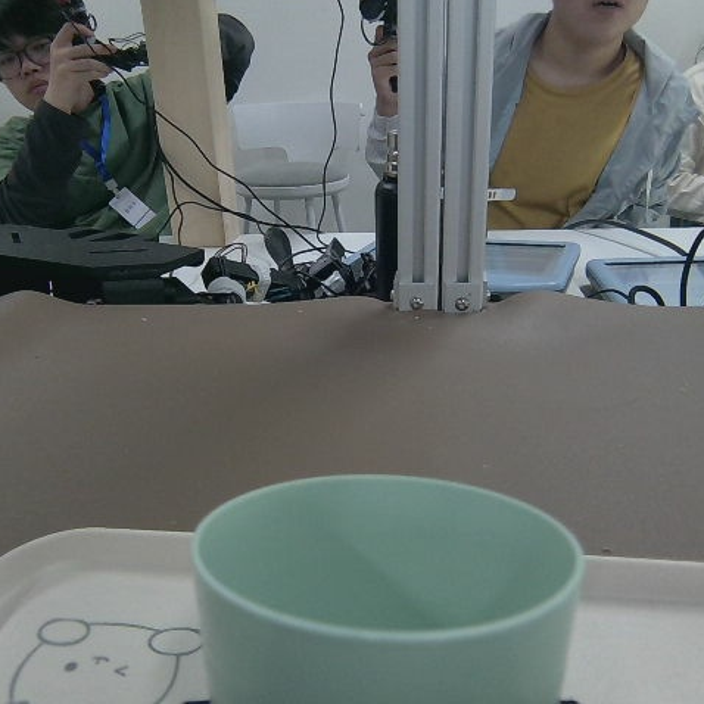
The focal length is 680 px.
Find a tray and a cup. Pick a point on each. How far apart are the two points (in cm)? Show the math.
Tray: pixel (83, 616), depth ≈ 24.8 cm
Cup: pixel (351, 589), depth ≈ 19.3 cm
Offset across the image ≈ 10.0 cm
Depth offset = 24.8 - 19.3 = 5.5 cm
Straight-line distance = √(offset across the image² + depth offset²) = √(10.0² + 5.5²) = 11.4 cm
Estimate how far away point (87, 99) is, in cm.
124.5
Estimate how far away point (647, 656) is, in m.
0.220
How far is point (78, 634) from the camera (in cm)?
24.1
